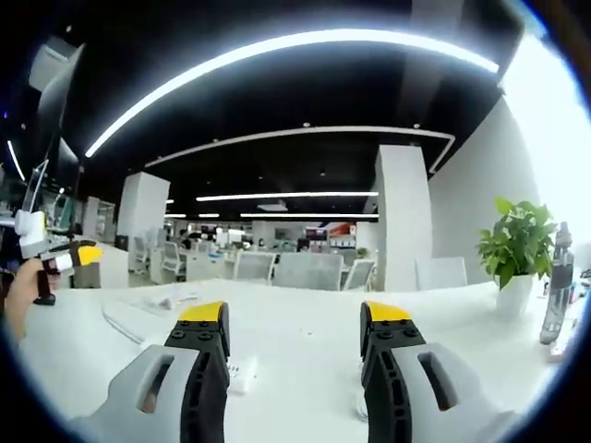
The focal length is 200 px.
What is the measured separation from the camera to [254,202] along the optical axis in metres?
4.881

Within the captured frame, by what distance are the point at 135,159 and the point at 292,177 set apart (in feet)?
12.808

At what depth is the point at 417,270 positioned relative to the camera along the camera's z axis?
1032 millimetres

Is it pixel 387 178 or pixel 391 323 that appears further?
pixel 387 178

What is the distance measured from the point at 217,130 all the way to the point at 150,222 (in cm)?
296.7

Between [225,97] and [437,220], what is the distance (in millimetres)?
4172

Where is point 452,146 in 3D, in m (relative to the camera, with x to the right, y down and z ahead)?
(2.629, -1.223, 2.272)

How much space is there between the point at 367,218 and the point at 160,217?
525.0 cm

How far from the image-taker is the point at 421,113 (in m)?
1.901

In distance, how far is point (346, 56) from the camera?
1382mm

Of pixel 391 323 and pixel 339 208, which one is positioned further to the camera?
pixel 339 208

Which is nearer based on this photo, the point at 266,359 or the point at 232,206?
the point at 266,359

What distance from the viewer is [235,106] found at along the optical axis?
7.304 ft

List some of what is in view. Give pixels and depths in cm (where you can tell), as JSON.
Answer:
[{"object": "white power strip", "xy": [242, 374], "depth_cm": 23.8}, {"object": "thin white cord", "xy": [128, 334]}, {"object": "dark bottle", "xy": [557, 288]}, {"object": "potted plant", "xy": [517, 248]}]

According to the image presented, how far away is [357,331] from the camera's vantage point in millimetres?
434

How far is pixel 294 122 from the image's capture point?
99.78 inches

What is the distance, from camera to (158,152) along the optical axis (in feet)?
10.612

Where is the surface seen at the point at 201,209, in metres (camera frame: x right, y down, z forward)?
(-2.549, -0.275, 4.968)
